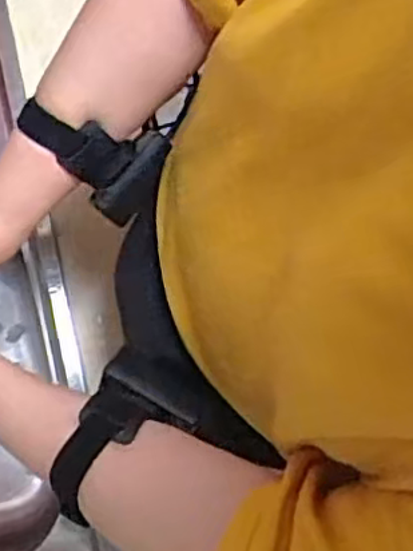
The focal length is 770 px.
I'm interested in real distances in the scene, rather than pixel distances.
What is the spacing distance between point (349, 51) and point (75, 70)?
0.21 meters

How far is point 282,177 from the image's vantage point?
37.7cm

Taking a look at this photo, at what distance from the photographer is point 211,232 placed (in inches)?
17.98

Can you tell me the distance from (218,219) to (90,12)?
0.15m

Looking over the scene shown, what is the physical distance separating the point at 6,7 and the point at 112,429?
0.51m

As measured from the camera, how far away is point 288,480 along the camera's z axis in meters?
0.40

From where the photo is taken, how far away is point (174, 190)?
50.8 cm

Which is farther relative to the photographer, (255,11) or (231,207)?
(231,207)

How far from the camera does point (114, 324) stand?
0.75m

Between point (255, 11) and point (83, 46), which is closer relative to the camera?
point (255, 11)

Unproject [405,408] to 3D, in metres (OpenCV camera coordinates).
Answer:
(0.074, 0.049, 0.299)

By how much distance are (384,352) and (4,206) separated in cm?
28.4

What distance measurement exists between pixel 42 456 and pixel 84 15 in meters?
0.27

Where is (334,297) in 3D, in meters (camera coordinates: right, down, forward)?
(0.057, 0.009, 0.350)

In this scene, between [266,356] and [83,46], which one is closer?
[266,356]

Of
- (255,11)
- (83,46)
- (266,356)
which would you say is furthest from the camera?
(83,46)

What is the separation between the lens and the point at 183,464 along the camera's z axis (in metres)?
0.45

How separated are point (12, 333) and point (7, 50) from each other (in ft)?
1.08

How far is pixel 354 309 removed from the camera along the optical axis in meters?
0.33

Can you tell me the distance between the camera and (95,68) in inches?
18.13

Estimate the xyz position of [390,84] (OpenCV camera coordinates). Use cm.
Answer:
(7.3, -7.6, 30.8)

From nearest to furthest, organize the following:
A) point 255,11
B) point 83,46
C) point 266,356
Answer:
point 255,11 < point 266,356 < point 83,46

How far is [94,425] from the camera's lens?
447 millimetres
